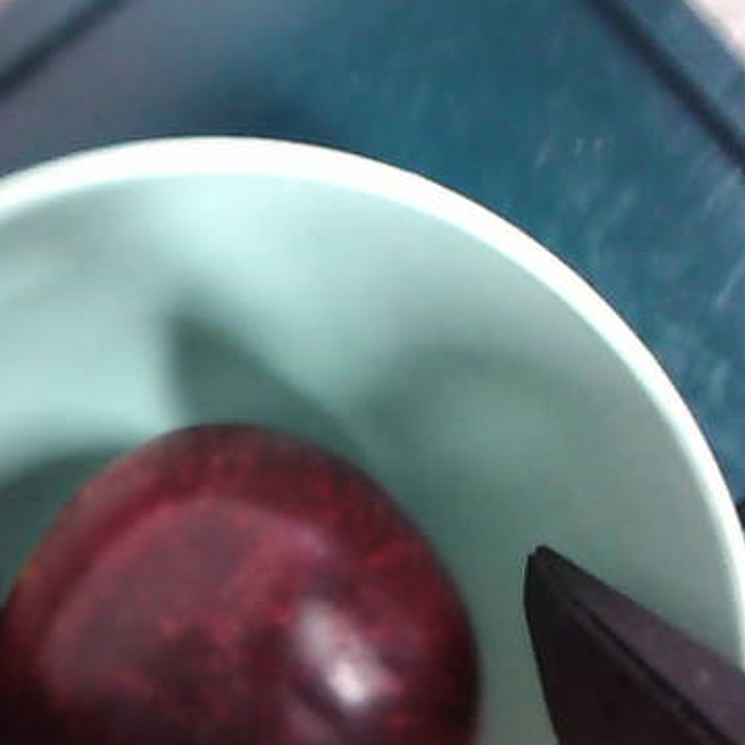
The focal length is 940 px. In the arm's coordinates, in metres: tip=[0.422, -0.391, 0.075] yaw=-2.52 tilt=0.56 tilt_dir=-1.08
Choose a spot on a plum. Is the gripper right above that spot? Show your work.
Plum: at (234, 648)
Spot straight below the gripper: (273, 580)
Offset right in the picture ≈ -0.005 m
Offset up in the picture ≈ -0.006 m
Picture right, in the arm's axes = (cos(yaw), sin(yaw)) = (cos(-2.52), sin(-2.52)) = (-0.813, -0.582)
Picture up, in the arm's axes = (-sin(yaw), cos(yaw)) = (0.582, -0.813)
Move = offset right × picture right + offset up × picture up = -0.005 × (-0.813, -0.582) + (-0.006) × (0.582, -0.813) = (0.001, 0.008) m
New position = tip + move = (0.422, -0.391) + (0.001, 0.008) = (0.423, -0.383) m
Length of the move = √(0.001² + 0.008²) = 0.008 m
Lined up (within 0.02 m)? 0.008 < 0.02, so yes
